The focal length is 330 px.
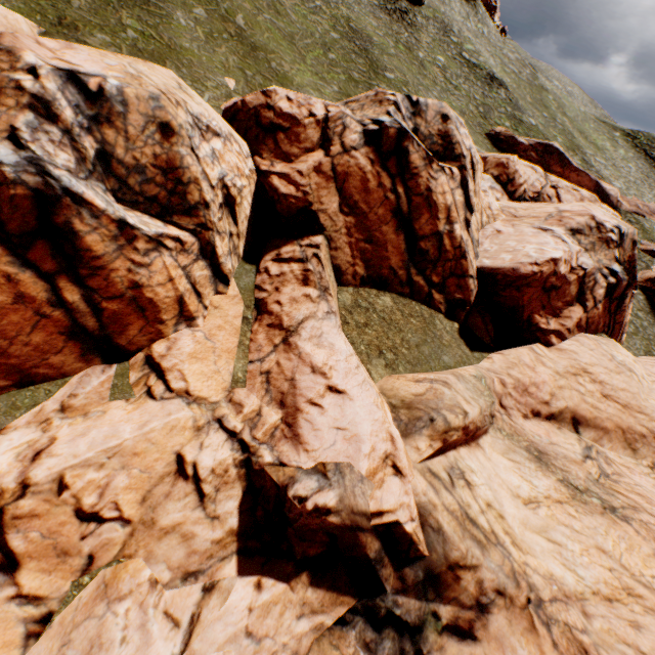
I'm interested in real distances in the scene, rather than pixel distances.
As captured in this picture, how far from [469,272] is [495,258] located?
2810 millimetres

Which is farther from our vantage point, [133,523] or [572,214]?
[572,214]

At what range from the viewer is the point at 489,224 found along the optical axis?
2403 cm

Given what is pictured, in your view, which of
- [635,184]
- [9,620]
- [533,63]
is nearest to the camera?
[9,620]

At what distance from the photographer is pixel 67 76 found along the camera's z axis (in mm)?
9516

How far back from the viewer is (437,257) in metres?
18.7

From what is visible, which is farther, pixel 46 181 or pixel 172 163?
pixel 172 163

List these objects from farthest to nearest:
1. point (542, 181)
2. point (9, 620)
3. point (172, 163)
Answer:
point (542, 181), point (172, 163), point (9, 620)

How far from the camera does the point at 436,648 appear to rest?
30.5 ft

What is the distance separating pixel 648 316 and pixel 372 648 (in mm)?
35575

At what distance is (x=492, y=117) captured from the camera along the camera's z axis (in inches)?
1592

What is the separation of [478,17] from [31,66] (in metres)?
68.9

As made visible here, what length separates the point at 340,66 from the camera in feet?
101

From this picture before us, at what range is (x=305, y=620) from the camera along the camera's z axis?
9.38 m

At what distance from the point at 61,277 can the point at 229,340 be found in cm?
583

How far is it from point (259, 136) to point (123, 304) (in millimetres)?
11303

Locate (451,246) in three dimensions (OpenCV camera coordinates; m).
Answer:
(7.17, -4.69, 18.89)

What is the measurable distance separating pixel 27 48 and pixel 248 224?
8.73 m

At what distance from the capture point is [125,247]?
10383mm

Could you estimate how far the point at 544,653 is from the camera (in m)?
9.43

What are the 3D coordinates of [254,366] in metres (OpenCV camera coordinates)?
(-3.00, 1.62, 13.44)

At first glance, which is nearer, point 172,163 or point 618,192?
point 172,163

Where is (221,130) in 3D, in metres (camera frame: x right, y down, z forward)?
(-4.48, -8.33, 13.85)
